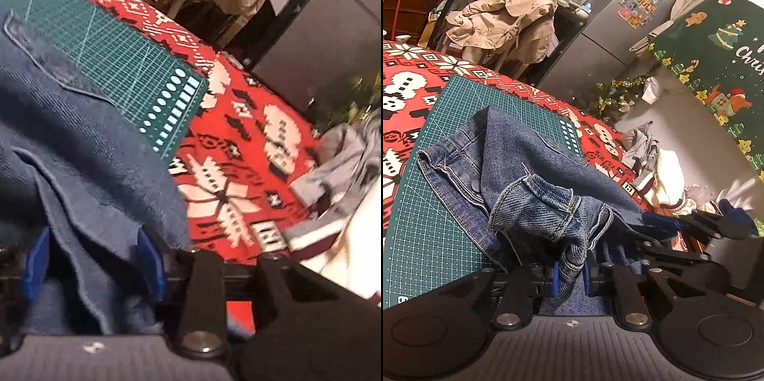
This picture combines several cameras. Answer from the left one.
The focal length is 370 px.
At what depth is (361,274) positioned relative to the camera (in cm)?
29.0

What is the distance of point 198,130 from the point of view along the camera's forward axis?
0.38 metres

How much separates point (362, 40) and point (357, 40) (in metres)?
0.02

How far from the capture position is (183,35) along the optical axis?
0.49 m

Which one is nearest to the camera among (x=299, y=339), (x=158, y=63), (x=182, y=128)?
(x=299, y=339)

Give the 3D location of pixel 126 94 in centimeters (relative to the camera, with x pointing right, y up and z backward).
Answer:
(-6.0, 9.1, -34.5)

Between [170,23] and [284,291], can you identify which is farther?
[170,23]

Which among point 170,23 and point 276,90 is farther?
point 276,90

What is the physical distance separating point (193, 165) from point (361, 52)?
1.47 metres

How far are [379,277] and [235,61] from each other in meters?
1.52

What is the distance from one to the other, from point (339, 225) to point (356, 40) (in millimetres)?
1386

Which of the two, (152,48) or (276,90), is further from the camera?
(276,90)

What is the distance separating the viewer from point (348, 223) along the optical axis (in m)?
0.34

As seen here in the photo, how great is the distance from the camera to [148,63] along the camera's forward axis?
39.6cm

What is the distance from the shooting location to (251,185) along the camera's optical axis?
1.247 ft

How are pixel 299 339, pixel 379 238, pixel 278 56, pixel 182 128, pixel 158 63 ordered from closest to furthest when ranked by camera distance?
pixel 299 339 → pixel 379 238 → pixel 182 128 → pixel 158 63 → pixel 278 56

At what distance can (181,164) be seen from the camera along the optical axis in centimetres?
33.6

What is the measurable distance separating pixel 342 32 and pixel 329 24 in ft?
0.23

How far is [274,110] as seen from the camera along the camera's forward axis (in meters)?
0.51

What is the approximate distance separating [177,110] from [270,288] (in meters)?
0.32

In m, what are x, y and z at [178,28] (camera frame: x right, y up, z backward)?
(-0.010, 0.225, -0.492)

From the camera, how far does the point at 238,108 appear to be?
45.6 centimetres

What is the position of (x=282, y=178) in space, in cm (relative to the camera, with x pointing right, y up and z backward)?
(10.6, 1.1, -42.1)
